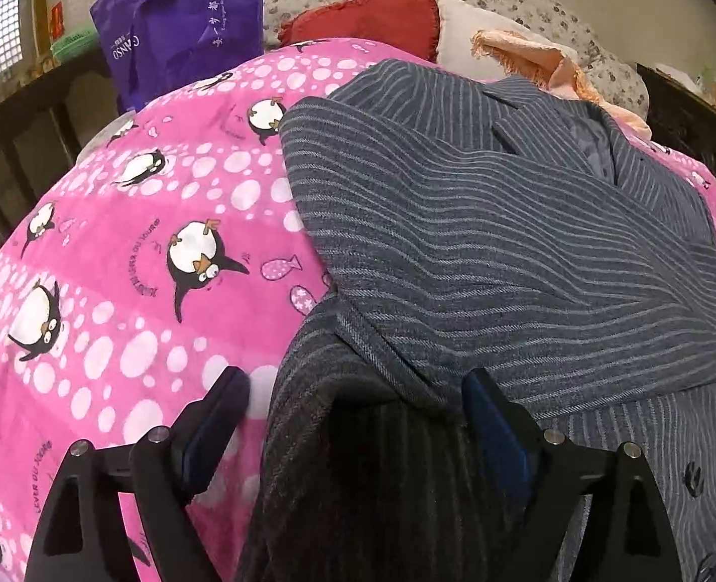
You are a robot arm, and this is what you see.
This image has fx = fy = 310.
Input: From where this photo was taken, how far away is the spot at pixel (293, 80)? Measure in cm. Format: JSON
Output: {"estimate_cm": 22.4}
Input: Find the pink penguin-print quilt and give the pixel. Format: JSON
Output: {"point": [122, 278]}
